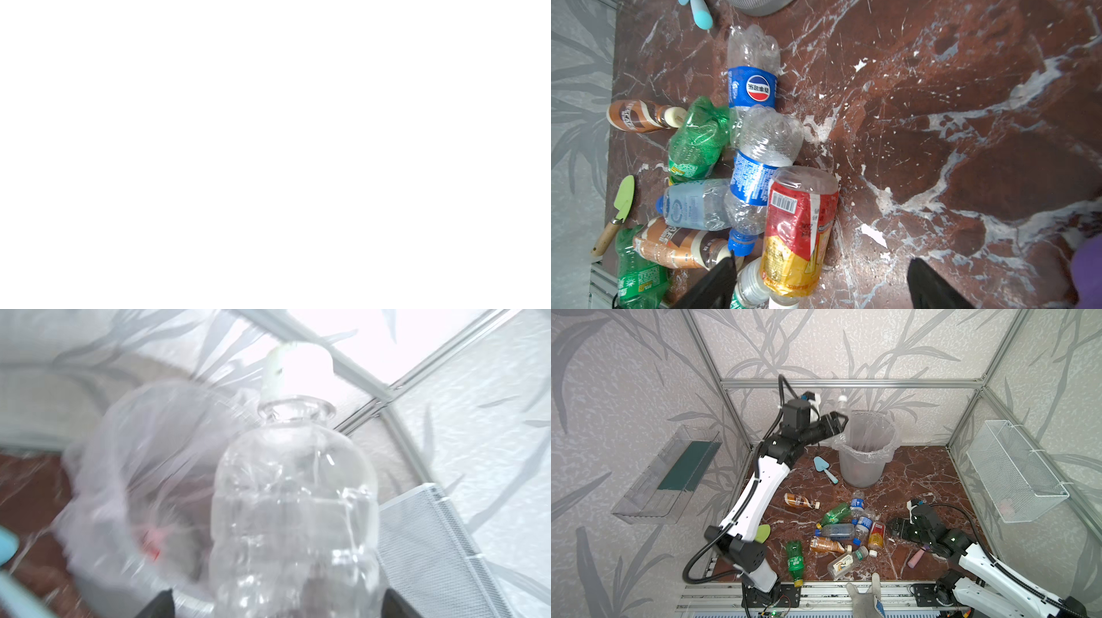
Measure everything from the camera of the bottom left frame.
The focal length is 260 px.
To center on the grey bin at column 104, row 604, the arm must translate left.
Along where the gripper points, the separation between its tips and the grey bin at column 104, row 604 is 19.4 centimetres.
